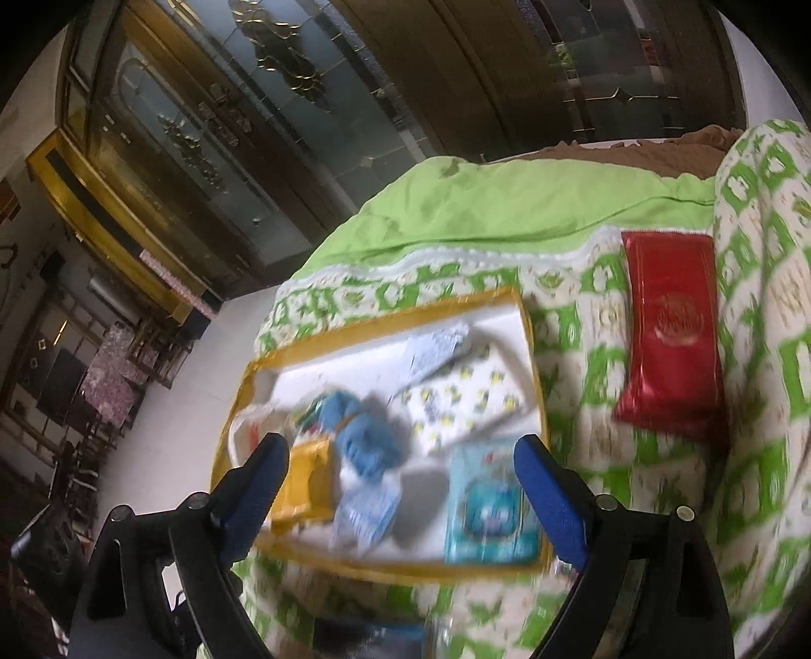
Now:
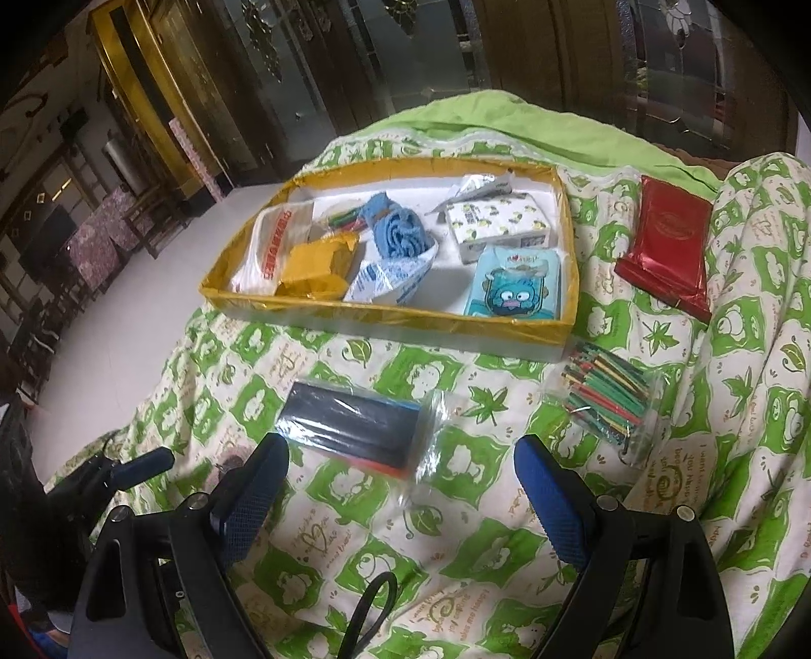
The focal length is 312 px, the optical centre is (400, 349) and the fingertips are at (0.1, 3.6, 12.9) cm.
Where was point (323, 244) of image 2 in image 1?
[297, 464]
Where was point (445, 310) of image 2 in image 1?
[427, 542]
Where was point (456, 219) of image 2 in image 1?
[417, 418]
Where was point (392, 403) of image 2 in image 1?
[399, 636]
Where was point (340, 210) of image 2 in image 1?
[303, 405]
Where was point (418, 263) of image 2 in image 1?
[387, 502]
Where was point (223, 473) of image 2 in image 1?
out of view
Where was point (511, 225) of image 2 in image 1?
[478, 416]
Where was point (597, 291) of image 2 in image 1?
[592, 458]
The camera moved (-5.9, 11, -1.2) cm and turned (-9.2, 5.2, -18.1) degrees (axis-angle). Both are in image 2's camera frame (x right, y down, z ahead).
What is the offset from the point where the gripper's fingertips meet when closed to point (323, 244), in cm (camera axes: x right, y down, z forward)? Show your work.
In image 1: (297, 464)
Lens distortion: too large to triangulate
Depth by eye ≈ 24.4 cm
Right of the camera ≈ -6.5 cm
Down from the camera ≈ -8.8 cm
From the fingertips = (right, down, depth) - fingertips = (-6.5, -8.8, 24.4) - (0.1, 3.6, 12.9) = (-6.6, -12.4, 11.5) cm
If I closed now, would that point be between the fingertips? no
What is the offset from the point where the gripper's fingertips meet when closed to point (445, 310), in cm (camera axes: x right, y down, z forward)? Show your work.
In image 1: (427, 542)
Lens distortion: too large to triangulate
Depth by eye ≈ 20.8 cm
Right of the camera = (x - centre x) * depth / focal length = (445 - 400) * 20.8 / 312 = 3.0 cm
Down from the camera = (y - centre y) * depth / focal length = (310 - 349) * 20.8 / 312 = -2.6 cm
From the fingertips = (right, down, depth) - fingertips = (3.0, -2.6, 20.8) - (0.1, 3.6, 12.9) = (2.9, -6.2, 7.9) cm
If I closed now, would that point be between the fingertips? no
